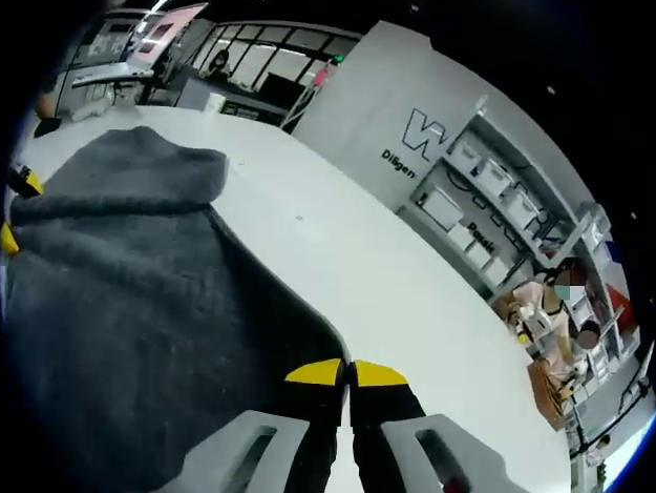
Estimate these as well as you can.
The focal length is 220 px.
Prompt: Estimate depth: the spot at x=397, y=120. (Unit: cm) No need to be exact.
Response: Around 223 centimeters.

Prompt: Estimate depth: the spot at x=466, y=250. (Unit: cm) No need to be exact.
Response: Around 190 centimeters.

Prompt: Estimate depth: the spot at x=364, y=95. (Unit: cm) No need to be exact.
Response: Around 223 centimeters.

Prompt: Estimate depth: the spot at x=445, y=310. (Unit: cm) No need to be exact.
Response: Around 46 centimeters.

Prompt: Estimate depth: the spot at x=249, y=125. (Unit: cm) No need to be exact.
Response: Around 79 centimeters.

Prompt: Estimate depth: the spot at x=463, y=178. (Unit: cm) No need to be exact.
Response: Around 207 centimeters.

